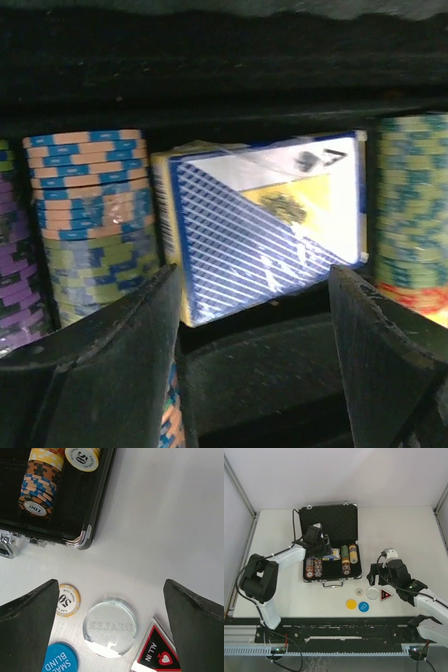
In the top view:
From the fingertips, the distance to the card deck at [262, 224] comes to 1 in.
